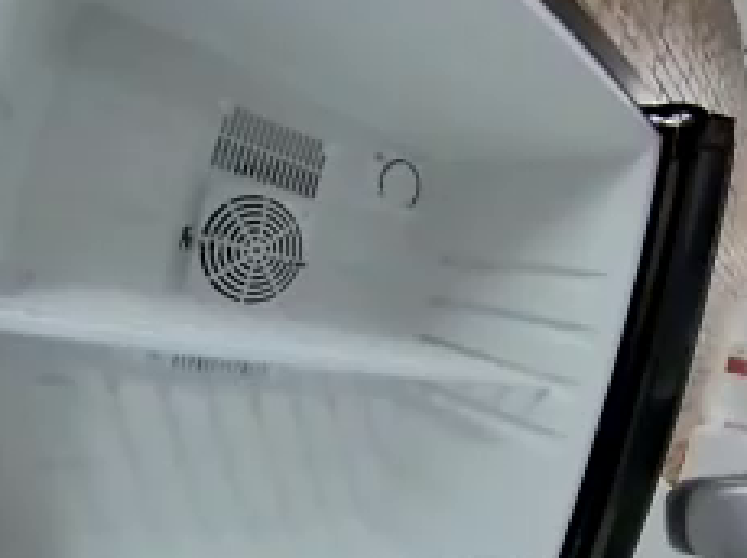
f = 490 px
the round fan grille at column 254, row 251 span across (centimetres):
8.3
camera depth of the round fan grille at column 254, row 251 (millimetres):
371
